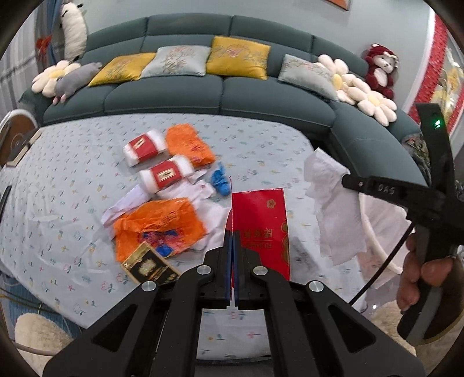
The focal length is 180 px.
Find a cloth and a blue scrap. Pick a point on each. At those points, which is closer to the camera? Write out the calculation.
Cloth: pixel (333, 209), depth ≈ 21.1 cm
Blue scrap: pixel (220, 180), depth ≈ 33.7 cm
Comparison: 21.1 < 33.7
Answer: cloth
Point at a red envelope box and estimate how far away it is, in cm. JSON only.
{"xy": [261, 220], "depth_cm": 14.5}
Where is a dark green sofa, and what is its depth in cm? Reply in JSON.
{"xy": [217, 96], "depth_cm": 85.2}
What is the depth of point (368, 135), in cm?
76.6
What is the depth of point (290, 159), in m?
0.433
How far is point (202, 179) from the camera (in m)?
0.354
